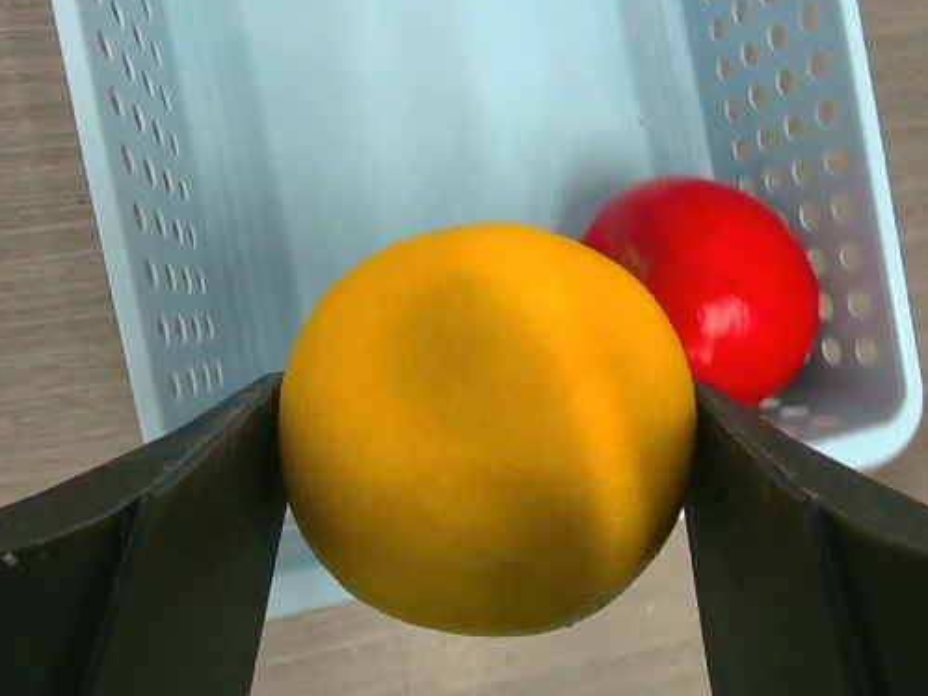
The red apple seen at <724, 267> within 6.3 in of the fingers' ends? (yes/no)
Yes.
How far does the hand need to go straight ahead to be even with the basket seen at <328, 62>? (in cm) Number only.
15.3
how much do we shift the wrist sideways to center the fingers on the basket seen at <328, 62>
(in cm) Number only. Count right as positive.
-5.7
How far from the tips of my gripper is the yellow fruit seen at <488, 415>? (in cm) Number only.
4.1
